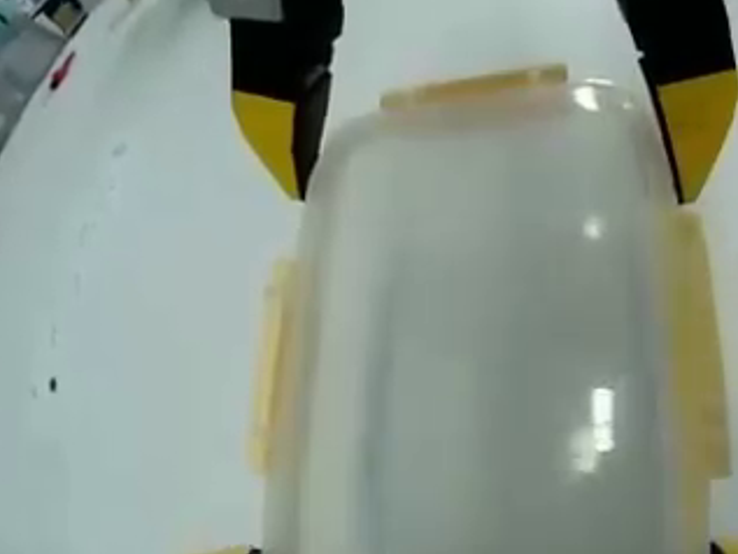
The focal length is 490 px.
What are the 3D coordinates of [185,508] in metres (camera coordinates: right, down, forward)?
(-0.094, 0.106, 0.209)

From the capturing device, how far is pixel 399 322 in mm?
155

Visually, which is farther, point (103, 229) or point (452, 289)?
point (103, 229)

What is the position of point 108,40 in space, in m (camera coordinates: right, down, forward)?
(-0.432, -0.370, 0.639)

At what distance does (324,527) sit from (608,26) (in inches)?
10.66

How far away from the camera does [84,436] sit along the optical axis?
10.45 inches

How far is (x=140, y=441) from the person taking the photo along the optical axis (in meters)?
0.24

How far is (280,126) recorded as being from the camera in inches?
5.47

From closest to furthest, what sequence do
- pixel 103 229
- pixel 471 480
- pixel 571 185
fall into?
pixel 471 480, pixel 571 185, pixel 103 229

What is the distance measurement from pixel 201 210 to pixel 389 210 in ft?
0.53

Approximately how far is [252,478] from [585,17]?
0.29 meters

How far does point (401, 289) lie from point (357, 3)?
271 millimetres

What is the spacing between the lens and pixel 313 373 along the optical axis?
15.9 centimetres

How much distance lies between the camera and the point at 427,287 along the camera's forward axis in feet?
0.51

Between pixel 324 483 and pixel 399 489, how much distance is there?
2.5 cm

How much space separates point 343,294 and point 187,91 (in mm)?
307

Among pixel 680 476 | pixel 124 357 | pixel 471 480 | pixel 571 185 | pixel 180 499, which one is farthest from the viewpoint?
pixel 124 357

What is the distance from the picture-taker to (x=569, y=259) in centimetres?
14.0

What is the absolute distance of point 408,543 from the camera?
12.1cm

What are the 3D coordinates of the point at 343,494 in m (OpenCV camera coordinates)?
(-0.010, 0.063, 0.136)

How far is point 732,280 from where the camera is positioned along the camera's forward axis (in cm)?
14.6

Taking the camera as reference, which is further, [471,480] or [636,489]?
[471,480]

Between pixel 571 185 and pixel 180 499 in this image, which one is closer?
pixel 571 185
